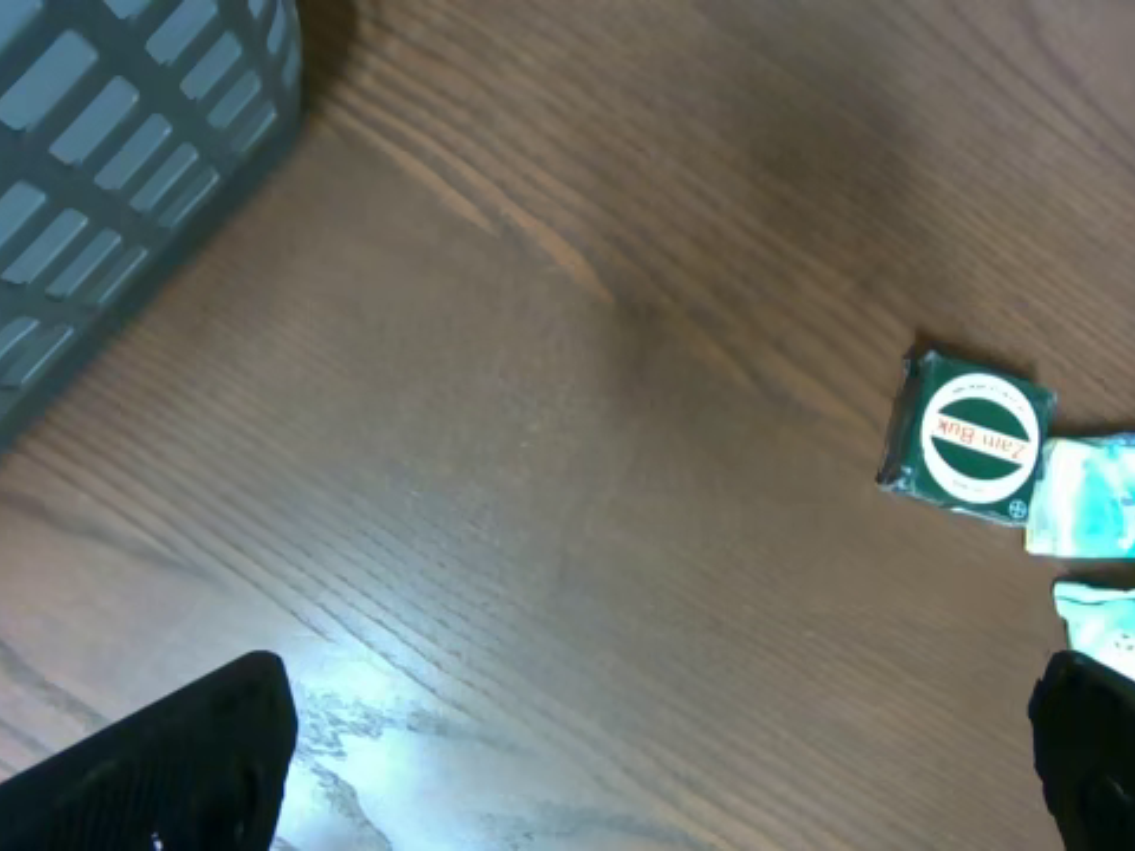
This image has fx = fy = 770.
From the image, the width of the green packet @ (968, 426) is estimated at 64 mm.
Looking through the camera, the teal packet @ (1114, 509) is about 332 mm away.
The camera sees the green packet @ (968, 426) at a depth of 330 mm.
